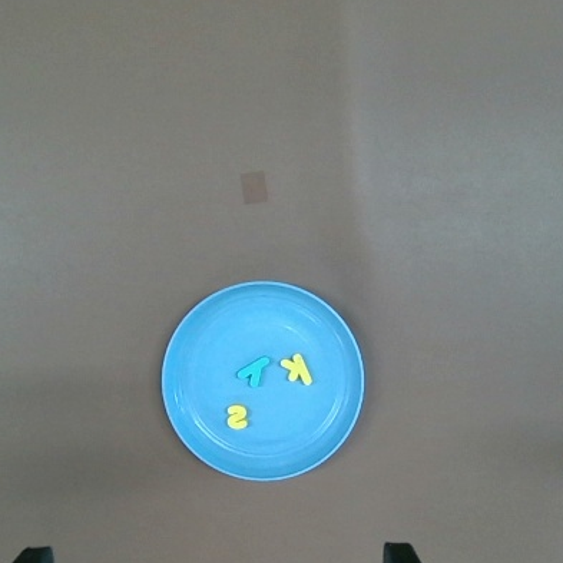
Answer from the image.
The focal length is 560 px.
Query: Not the length, the width: how wide is the blue plate? (Unit: inches) Format: JSON
Result: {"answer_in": 7.8}
